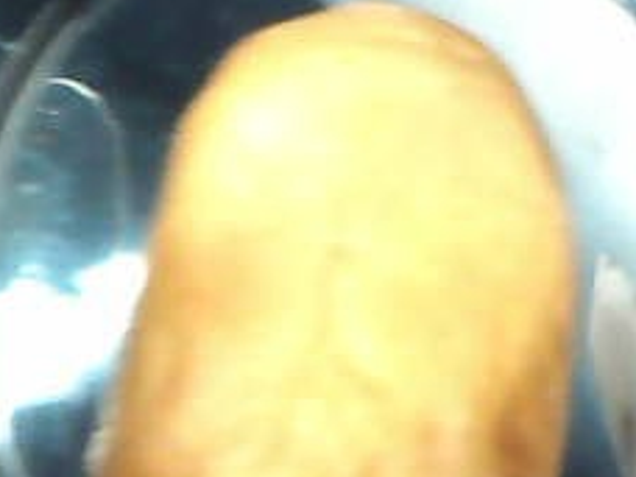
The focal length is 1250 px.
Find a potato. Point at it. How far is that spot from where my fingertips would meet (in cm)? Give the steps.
Where the fingertips would meet: at (213, 325), depth ≈ 13.4 cm
Potato: at (333, 352), depth ≈ 12.7 cm
Ahead = object depth - fingertip depth = 12.7 - 13.4 = -0.7 cm
Right of the fingertips ≈ 1.2 cm
Down from the fingertips ≈ 0.1 cm
Distance = √(ahead² + right² + down²) = √((-0.7)² + 1.2² + 0.1²) = 1.4 cm
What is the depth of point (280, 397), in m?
0.127
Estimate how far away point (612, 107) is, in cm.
21.6
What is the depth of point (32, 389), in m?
0.206
